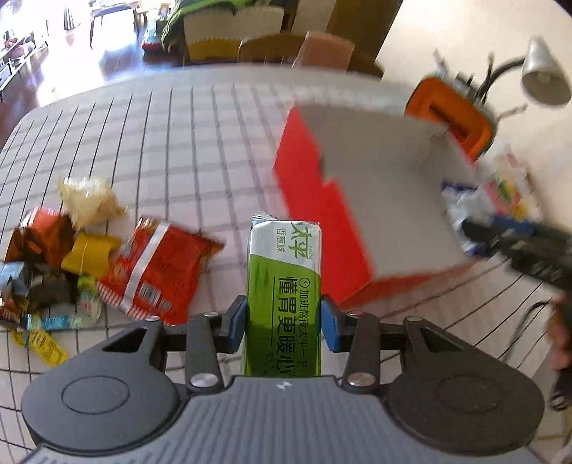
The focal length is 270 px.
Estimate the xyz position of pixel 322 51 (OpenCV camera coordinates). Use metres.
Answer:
(0.117, -0.561, 0.654)

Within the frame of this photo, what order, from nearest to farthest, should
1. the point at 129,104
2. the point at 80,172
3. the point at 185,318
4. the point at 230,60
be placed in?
the point at 185,318
the point at 80,172
the point at 129,104
the point at 230,60

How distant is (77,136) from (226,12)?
62.72 inches

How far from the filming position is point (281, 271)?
124 mm

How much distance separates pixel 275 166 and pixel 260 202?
0.063 metres

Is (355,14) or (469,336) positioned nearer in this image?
(469,336)

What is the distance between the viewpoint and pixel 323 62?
0.681 metres

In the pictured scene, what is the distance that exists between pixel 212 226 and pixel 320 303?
0.683 ft

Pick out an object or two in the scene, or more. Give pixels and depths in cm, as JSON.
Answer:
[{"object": "bench", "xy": [179, 150], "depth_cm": 34.5}, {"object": "green snack pack", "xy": [284, 286], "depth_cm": 12.3}]

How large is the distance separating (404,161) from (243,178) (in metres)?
0.278

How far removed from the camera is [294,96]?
0.472 meters

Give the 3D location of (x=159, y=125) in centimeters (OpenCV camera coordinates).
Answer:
(-19.5, -17.9, 36.3)

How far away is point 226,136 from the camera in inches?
14.84

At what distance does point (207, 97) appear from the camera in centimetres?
41.9

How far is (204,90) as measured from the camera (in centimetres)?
42.8

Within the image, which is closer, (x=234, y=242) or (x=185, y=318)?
(x=185, y=318)

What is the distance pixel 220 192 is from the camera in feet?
1.070

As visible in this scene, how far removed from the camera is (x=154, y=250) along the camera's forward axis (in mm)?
236
